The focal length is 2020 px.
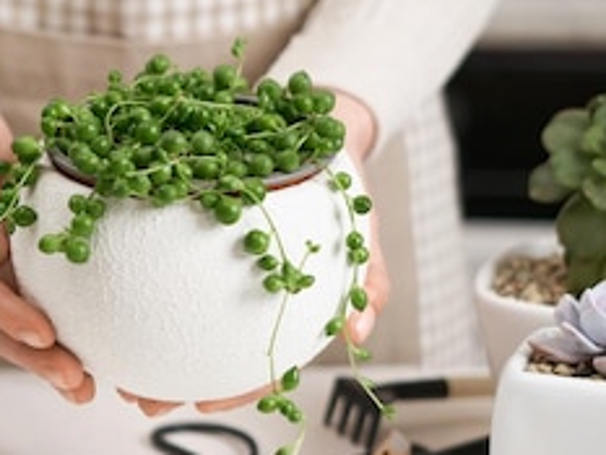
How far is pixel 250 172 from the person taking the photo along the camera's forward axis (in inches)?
41.1

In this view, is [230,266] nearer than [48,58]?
Yes

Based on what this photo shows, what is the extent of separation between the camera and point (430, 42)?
1.51 metres

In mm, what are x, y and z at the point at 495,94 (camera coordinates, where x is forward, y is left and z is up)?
(2651, -248, 171)

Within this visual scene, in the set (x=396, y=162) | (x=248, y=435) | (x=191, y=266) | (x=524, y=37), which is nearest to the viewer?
(x=191, y=266)

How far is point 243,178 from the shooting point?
1.04 metres

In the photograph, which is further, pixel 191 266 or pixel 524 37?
pixel 524 37

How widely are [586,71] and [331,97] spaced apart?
5.14ft

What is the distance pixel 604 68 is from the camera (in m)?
2.64

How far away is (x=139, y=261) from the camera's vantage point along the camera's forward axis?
3.40 feet

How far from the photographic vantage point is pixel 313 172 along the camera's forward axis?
1.07 m

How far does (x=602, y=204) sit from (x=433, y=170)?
45 centimetres

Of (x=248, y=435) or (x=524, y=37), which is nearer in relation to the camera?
(x=248, y=435)

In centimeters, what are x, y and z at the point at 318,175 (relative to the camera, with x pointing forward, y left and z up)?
(108, -1, 3)

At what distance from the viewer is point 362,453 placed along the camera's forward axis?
1.35 metres

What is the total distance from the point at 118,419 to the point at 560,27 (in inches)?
52.8

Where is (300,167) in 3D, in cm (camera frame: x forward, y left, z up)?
(107, 0, 3)

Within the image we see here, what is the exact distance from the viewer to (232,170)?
3.41ft

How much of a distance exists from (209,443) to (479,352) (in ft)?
1.58

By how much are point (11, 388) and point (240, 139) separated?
1.55 ft

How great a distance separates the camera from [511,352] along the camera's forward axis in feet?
4.31

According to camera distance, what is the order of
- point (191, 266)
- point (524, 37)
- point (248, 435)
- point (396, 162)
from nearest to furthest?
point (191, 266)
point (248, 435)
point (396, 162)
point (524, 37)

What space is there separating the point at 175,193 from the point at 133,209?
0.09 ft
